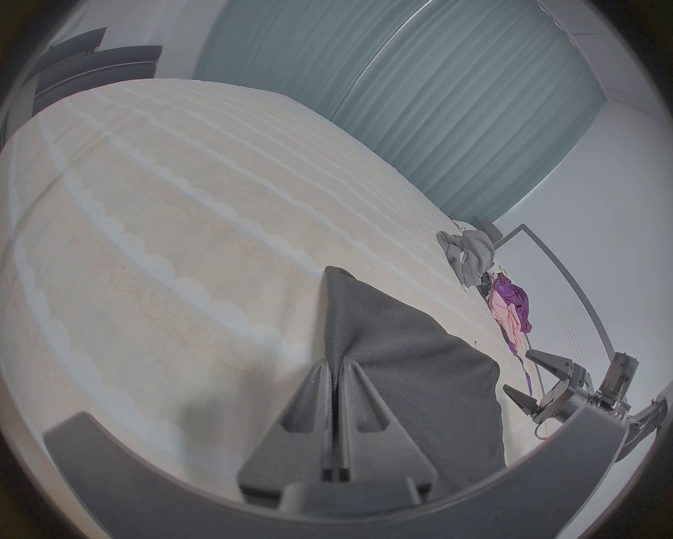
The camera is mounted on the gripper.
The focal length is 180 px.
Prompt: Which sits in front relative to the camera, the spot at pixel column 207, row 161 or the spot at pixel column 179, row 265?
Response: The spot at pixel column 179, row 265 is closer.

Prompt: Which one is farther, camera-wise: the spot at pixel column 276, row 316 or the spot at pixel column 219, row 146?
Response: The spot at pixel column 219, row 146, I'd say.

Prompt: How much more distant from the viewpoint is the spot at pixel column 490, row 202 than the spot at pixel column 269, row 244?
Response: Close to 1149 millimetres.

